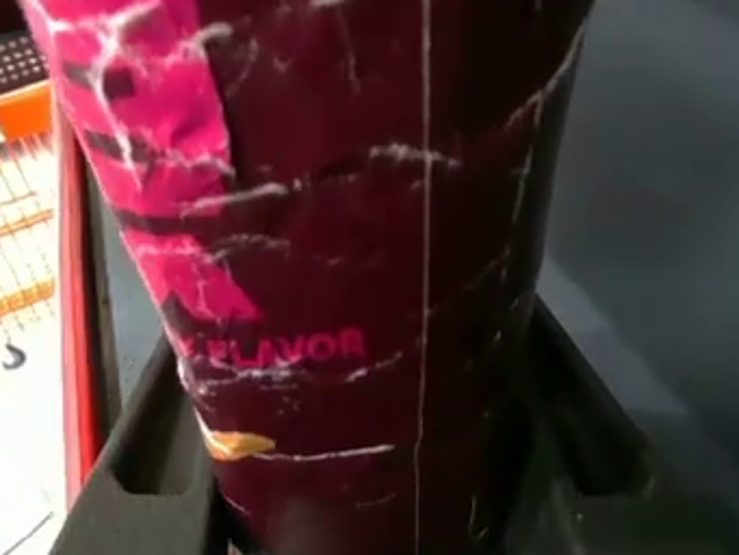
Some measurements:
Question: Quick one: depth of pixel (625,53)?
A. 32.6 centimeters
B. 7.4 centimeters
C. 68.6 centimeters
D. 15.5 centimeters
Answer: A

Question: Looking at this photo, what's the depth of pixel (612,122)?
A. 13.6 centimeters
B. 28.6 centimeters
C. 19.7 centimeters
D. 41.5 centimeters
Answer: B

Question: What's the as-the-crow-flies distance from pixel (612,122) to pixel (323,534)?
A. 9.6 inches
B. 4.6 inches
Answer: A

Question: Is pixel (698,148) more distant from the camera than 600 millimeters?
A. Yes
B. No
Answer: B

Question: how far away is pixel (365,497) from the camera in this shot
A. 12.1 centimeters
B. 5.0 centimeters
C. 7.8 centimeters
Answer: C

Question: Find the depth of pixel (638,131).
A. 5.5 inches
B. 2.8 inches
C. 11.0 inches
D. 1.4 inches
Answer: C

